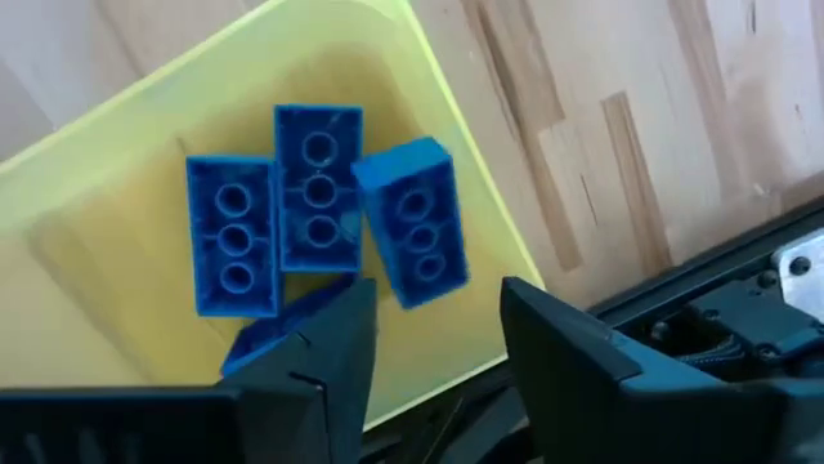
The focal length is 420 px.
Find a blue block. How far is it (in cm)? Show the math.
Position in the image: (318, 130)
Opposite edges: (318, 106), (318, 272)
Size in the image = 272 − 106 = 166 px
Actual size ≈ 5.6 cm
Depth = focal length × actual size ÷ size in the image = 420 × 5.6 ÷ 166 = 14.2 cm
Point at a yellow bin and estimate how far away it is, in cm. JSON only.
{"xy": [101, 324], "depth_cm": 19.7}
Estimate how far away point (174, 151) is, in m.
0.176
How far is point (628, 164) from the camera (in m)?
0.194
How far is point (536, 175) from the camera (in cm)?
19.2
